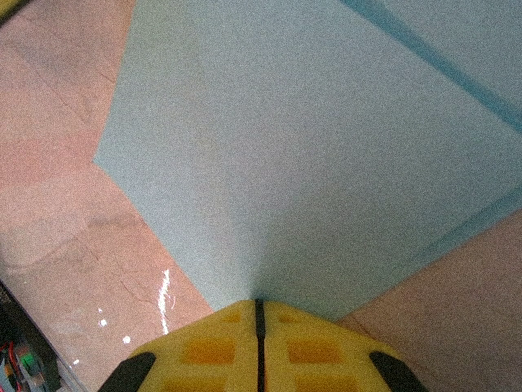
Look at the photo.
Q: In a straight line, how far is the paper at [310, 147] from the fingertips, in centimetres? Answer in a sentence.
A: The paper at [310, 147] is 5.3 cm away.
